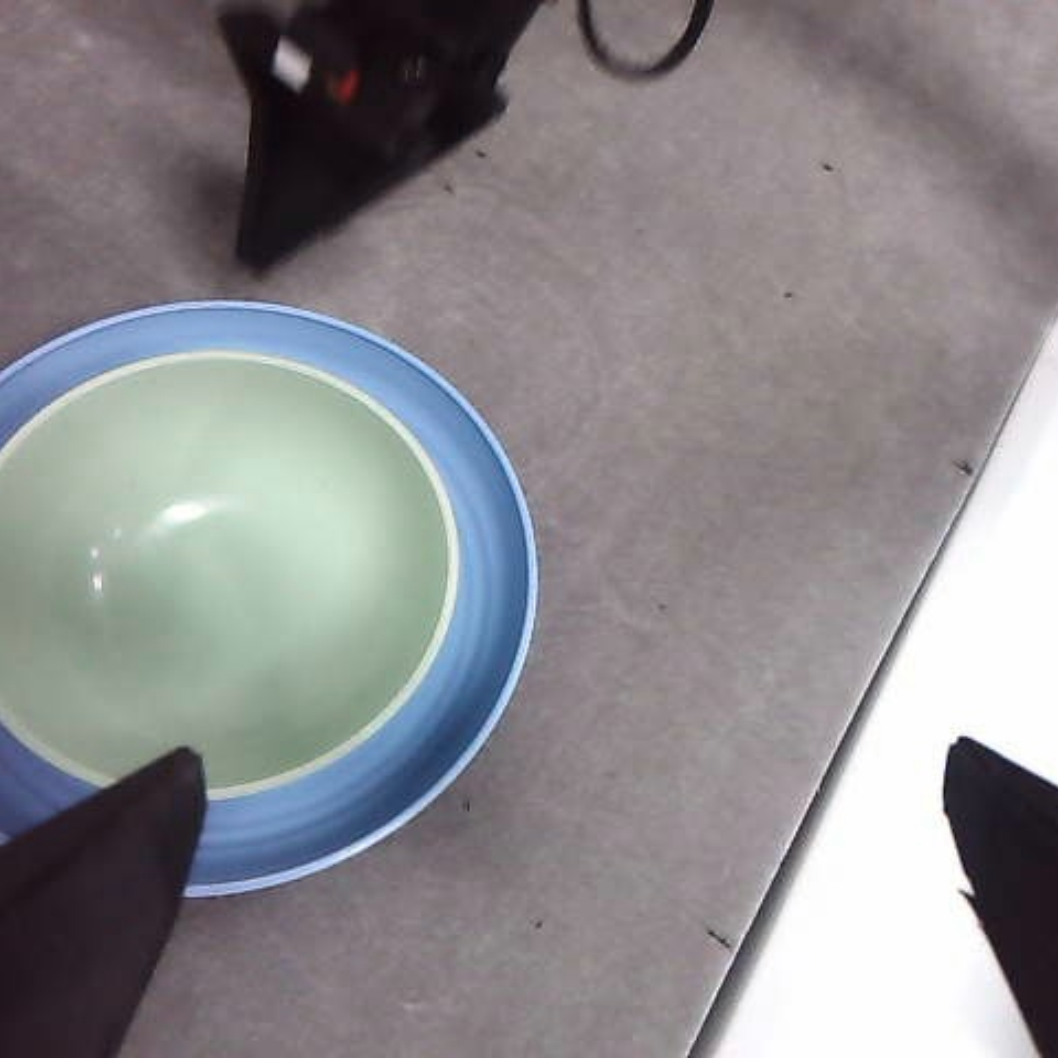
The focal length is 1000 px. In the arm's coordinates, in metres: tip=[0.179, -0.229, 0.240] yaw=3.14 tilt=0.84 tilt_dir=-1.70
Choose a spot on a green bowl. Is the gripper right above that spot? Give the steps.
Green bowl: pixel (206, 552)
Where the gripper would land: (485, 940)
Offset right in the picture: about -0.102 m
Offset up in the picture: about 0.123 m
Picture right, in the arm's axes = (cos(yaw), sin(yaw)) = (cos(3.14), sin(3.14)) = (-1.000, 0.002)
Picture up, in the arm's axes = (-sin(yaw), cos(yaw)) = (-0.002, -1.000)
Move = offset right * picture right + offset up * picture up = -0.102 * (-1.000, 0.002) + 0.123 * (-0.002, -1.000) = (0.102, -0.123) m
New position = tip + move = (0.179, -0.229) + (0.102, -0.123) = (0.281, -0.352) m
Distance to move = sqrt(0.102^2 + (-0.123)^2) = 0.160 m
Lined up (within 0.02 m)? 0.160 >= 0.02, so no
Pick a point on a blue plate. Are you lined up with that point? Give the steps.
Blue plate: pixel (276, 836)
Where the gripper would land: (485, 940)
Offset right in the picture: about -0.065 m
Offset up in the picture: about 0.028 m
Picture right, in the arm's axes = (cos(yaw), sin(yaw)) = (cos(3.14), sin(3.14)) = (-1.000, 0.002)
Picture up, in the arm's axes = (-sin(yaw), cos(yaw)) = (-0.002, -1.000)
Move = offset right * picture right + offset up * picture up = -0.065 * (-1.000, 0.002) + 0.028 * (-0.002, -1.000) = (0.065, -0.028) m
New position = tip + move = (0.179, -0.229) + (0.065, -0.028) = (0.244, -0.257) m
Distance to move = sqrt(0.065^2 + (-0.028)^2) = 0.071 m
Lined up (within 0.02 m)? 0.071 >= 0.02, so no
